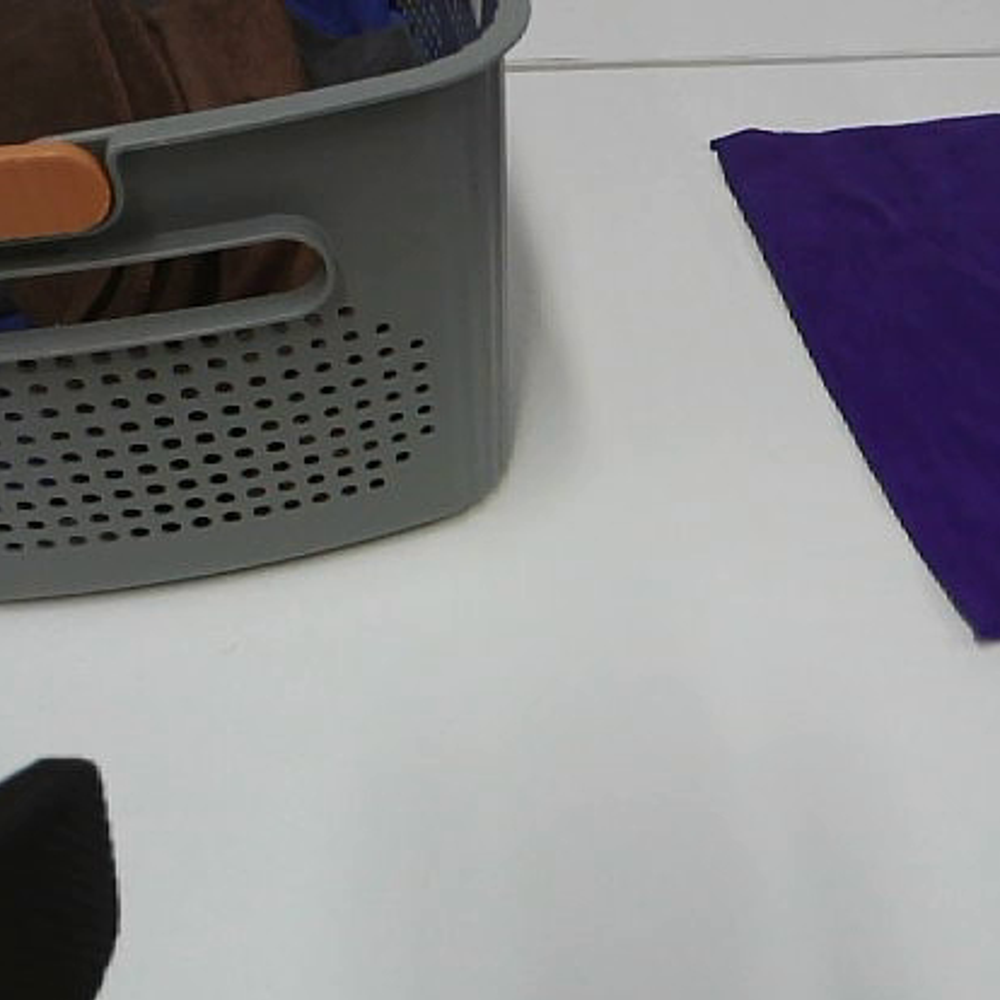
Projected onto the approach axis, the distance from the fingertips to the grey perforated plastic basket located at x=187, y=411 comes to 26.4cm.
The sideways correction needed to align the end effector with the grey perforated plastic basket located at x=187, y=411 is 12.2cm left.
